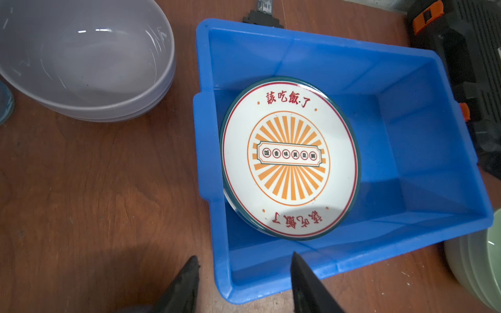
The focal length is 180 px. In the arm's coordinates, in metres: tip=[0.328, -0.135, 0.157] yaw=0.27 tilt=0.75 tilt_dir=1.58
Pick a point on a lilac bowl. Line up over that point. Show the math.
Lilac bowl: pixel (81, 62)
Going straight down, the gripper lands at: (229, 247)
Offset right in the picture ≈ -0.180 m
Offset up in the picture ≈ 0.197 m
Picture right, in the arm's axes = (cos(yaw), sin(yaw)) = (cos(0.27), sin(0.27)) = (0.964, 0.267)
Picture up, in the arm's axes = (-sin(yaw), cos(yaw)) = (-0.267, 0.964)
Move = offset right × picture right + offset up × picture up = -0.180 × (0.964, 0.267) + 0.197 × (-0.267, 0.964) = (-0.226, 0.142) m
Target = tip + move = (0.328, -0.135) + (-0.226, 0.142) = (0.102, 0.007) m
Distance to move = √((-0.226)² + 0.142²) = 0.267 m
Lined up to begin with (within 0.02 m)? 0.267 ≥ 0.02, so no
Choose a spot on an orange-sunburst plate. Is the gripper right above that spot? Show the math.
Orange-sunburst plate: pixel (288, 157)
Going straight down, the gripper lands at: (229, 247)
Offset right in the picture ≈ 0.090 m
Offset up in the picture ≈ 0.092 m
Picture right, in the arm's axes = (cos(yaw), sin(yaw)) = (cos(0.27), sin(0.27)) = (0.964, 0.267)
Picture up, in the arm's axes = (-sin(yaw), cos(yaw)) = (-0.267, 0.964)
Move = offset right × picture right + offset up × picture up = 0.090 × (0.964, 0.267) + 0.092 × (-0.267, 0.964) = (0.062, 0.113) m
Target = tip + move = (0.328, -0.135) + (0.062, 0.113) = (0.390, -0.022) m
Distance to move = √(0.062² + 0.113²) = 0.129 m
Lined up (within 0.02 m)? 0.129 ≥ 0.02, so no
